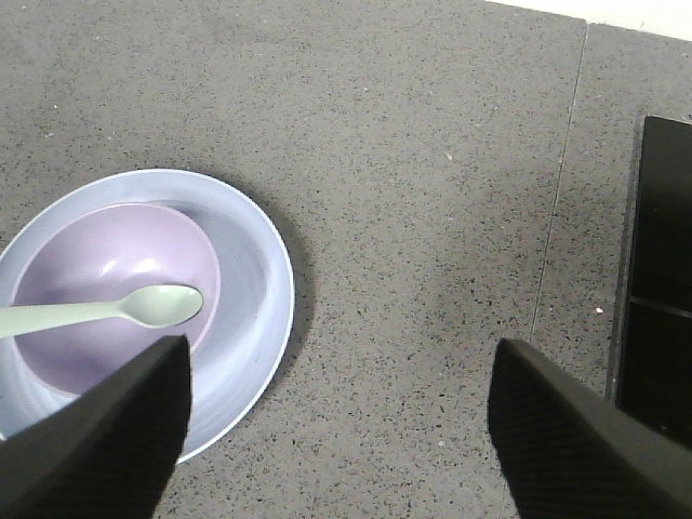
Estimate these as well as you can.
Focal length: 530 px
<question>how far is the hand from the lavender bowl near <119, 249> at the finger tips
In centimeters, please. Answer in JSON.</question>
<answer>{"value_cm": 34.2}</answer>
